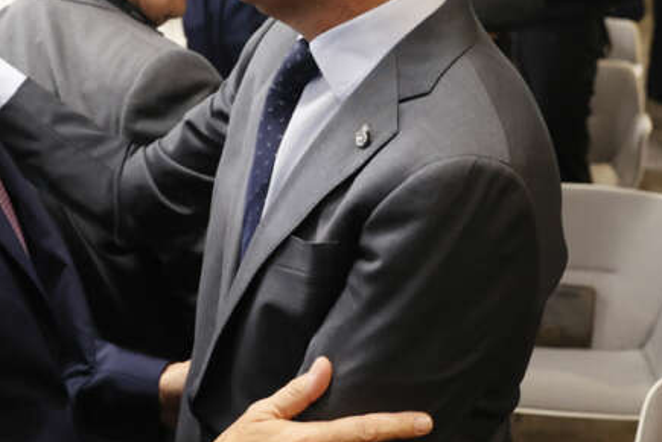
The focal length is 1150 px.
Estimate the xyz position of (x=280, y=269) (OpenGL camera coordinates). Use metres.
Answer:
(-0.05, -0.05, -1.23)

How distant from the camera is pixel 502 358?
1.22 m

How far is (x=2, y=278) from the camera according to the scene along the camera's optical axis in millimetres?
1282

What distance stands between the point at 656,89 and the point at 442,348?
24.2ft

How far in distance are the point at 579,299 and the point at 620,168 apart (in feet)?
5.06

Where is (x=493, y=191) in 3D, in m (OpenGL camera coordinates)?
(0.16, 0.03, -1.13)

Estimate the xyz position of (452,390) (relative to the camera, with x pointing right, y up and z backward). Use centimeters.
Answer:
(12, -17, -118)

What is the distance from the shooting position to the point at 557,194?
4.10 feet

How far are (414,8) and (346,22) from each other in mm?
85

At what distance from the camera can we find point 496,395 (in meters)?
1.29

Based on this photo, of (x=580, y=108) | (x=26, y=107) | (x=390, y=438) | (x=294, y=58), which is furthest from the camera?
(x=580, y=108)

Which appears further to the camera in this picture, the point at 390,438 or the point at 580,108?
the point at 580,108

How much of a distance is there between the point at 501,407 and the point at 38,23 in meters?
1.14

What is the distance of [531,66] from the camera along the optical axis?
14.9 feet

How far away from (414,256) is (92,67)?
3.37 ft

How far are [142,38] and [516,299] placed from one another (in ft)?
3.41

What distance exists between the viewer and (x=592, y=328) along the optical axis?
10.2 feet

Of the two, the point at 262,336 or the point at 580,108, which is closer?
the point at 262,336

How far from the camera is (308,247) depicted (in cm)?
120

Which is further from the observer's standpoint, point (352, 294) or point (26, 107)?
point (26, 107)

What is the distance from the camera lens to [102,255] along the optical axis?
6.48 feet

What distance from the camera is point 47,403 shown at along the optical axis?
54.1 inches

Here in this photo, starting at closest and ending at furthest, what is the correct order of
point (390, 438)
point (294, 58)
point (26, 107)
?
point (390, 438), point (294, 58), point (26, 107)
